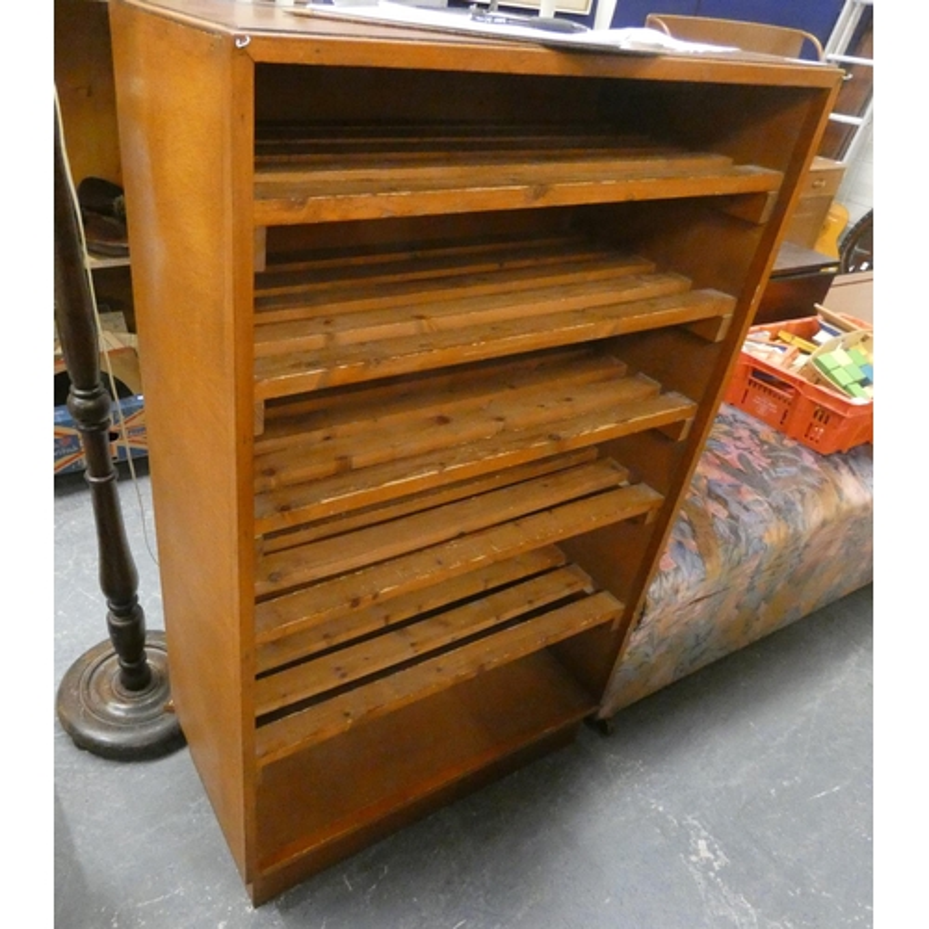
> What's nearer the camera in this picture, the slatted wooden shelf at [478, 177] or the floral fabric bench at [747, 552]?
Closer: the slatted wooden shelf
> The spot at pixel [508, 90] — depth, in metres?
Around 1.816 m.
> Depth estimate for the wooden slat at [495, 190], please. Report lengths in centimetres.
Approximately 148.1 cm.
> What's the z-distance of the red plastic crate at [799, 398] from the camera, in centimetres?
253.2 cm, roughly.
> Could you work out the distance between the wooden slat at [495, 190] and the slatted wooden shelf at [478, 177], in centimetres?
Around 4.1 cm, point to point.
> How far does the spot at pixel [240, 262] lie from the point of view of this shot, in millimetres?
Close to 1379 mm.
